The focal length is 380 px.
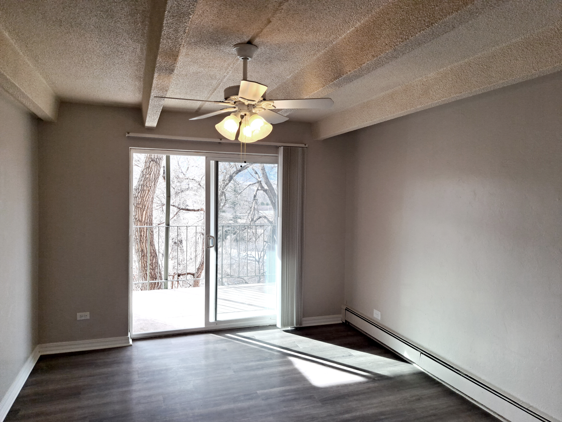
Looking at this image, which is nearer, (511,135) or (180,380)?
(511,135)

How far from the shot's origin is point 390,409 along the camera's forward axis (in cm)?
279

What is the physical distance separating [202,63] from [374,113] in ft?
5.19

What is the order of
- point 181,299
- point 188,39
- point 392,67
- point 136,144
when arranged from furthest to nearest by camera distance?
point 181,299, point 136,144, point 392,67, point 188,39

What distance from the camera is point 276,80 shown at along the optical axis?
2.91m

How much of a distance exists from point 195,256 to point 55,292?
107 inches

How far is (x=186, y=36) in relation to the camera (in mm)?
1811

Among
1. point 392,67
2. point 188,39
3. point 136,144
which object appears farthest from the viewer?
point 136,144

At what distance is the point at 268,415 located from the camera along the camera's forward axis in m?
2.71

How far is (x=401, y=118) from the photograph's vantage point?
3742 millimetres

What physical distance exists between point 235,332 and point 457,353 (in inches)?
90.9

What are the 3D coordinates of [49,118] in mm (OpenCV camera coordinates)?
(-2068, -827, 3406)

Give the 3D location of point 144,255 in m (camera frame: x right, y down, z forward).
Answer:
(-2.23, 0.72, 6.22)

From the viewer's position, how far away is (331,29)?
2.04 metres

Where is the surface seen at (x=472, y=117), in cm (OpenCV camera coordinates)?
(148, -72, 295)

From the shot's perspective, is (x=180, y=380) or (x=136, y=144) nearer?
(x=180, y=380)

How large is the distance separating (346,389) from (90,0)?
3070mm

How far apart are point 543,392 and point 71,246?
13.2ft

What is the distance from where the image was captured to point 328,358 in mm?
3662

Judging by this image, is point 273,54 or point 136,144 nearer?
point 273,54

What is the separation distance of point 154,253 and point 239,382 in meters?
3.52

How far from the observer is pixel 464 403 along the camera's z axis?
9.41 ft

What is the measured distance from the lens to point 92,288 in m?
3.81
